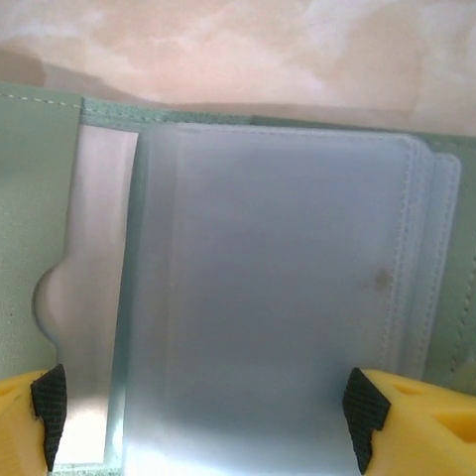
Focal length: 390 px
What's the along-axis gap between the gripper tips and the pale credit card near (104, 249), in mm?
28 mm.
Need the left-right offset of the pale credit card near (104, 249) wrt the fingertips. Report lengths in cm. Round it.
3 cm to the left, more or less.
